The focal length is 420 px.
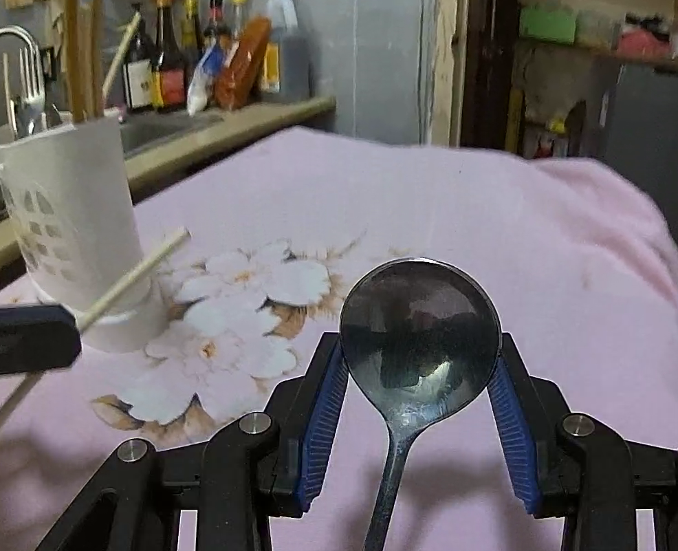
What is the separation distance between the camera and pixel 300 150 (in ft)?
1.634

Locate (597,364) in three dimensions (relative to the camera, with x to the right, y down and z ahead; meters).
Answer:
(0.133, 0.050, 0.189)

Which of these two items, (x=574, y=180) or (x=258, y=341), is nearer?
(x=258, y=341)

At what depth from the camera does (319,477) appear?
85mm

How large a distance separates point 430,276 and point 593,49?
1979 millimetres

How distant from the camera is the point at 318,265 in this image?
296 mm

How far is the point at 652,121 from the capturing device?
0.781 meters

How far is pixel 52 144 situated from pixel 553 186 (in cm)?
38.2

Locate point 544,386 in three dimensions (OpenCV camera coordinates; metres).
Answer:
(0.047, 0.027, 0.088)

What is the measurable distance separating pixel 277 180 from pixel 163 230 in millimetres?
133

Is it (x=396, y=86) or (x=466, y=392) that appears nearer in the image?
(x=466, y=392)

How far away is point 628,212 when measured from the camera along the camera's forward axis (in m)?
0.298

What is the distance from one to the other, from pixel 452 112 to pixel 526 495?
0.788 meters

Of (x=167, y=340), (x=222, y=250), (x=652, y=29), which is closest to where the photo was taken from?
(x=167, y=340)

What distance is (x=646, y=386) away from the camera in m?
0.169

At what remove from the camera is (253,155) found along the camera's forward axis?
49.8cm

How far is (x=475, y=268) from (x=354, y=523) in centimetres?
19.2

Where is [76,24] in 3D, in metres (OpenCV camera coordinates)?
(-0.121, -0.102, 0.134)

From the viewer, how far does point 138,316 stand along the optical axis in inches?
9.06

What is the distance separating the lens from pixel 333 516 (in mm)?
147

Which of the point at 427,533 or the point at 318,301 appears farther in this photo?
the point at 318,301

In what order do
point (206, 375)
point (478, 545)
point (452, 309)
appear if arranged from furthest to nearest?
1. point (206, 375)
2. point (478, 545)
3. point (452, 309)

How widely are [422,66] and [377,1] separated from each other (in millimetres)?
160
